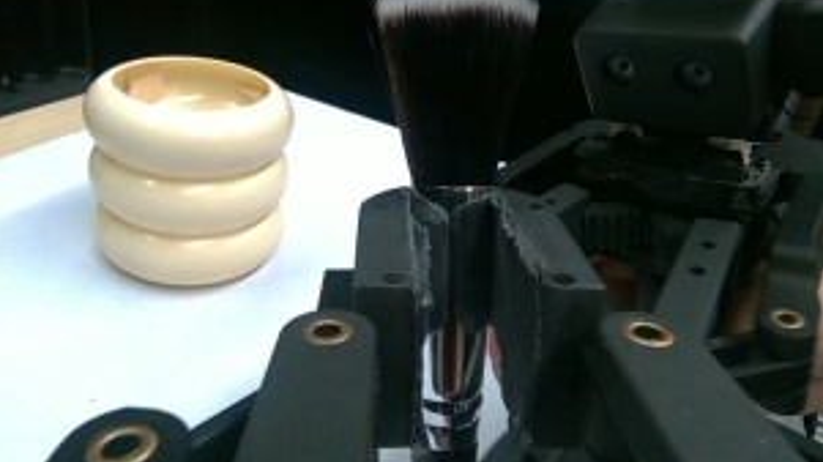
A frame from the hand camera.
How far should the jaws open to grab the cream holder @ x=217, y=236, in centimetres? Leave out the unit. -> 9.4
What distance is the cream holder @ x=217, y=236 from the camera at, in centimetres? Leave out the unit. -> 30.1
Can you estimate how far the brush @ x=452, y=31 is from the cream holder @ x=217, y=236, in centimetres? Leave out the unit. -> 24.3
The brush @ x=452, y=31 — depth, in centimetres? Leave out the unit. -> 8.2
